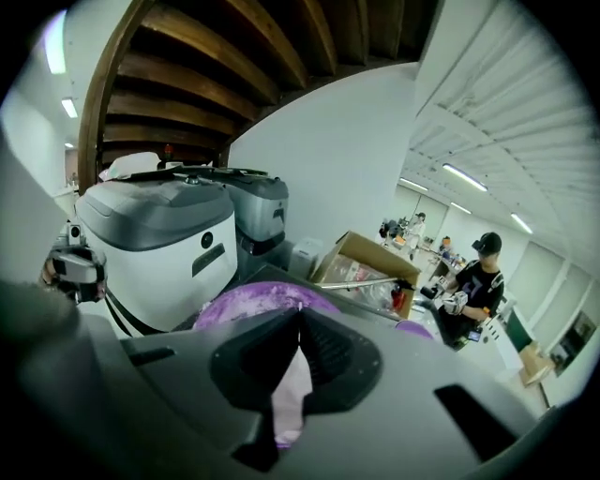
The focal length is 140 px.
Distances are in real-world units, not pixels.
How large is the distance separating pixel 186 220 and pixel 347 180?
3.752 ft

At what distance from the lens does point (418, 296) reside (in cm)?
65.3

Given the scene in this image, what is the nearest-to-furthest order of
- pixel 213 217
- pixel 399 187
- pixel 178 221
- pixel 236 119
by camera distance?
pixel 178 221
pixel 213 217
pixel 236 119
pixel 399 187

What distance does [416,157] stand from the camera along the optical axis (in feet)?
7.898

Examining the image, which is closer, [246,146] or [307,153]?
[307,153]

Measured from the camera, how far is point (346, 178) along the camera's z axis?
43.42 inches

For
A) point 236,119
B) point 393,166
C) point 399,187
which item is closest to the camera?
point 393,166

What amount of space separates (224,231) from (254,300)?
1.267 ft

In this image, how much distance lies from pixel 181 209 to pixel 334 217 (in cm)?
115.4

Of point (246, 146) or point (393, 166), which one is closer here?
point (393, 166)

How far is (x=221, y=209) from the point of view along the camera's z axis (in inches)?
17.23

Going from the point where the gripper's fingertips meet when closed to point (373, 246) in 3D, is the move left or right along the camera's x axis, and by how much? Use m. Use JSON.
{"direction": "right", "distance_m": 0.427}

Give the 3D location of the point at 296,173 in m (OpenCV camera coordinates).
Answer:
(-0.028, -0.577, 1.211)

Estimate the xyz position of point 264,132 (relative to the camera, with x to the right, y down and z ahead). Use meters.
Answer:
(-0.335, -1.008, 1.152)

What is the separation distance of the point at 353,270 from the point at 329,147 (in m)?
0.974

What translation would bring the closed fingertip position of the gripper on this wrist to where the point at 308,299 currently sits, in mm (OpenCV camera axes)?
(19, 29, 73)

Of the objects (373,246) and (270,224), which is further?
(270,224)

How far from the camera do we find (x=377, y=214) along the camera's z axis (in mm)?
1146

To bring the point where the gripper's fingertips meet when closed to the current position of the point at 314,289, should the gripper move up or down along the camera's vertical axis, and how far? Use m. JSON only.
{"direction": "down", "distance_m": 0.105}

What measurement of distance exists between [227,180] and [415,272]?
131.4cm

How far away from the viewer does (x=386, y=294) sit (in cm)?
68.9

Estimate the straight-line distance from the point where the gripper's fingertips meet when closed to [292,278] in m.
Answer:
0.341

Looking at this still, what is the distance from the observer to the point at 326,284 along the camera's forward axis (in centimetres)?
60.6

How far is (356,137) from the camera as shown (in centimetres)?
94.9

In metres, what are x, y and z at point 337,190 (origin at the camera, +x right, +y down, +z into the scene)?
(0.327, -0.405, 1.161)

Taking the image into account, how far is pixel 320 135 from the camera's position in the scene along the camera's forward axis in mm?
1024

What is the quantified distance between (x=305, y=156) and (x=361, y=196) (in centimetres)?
59.6
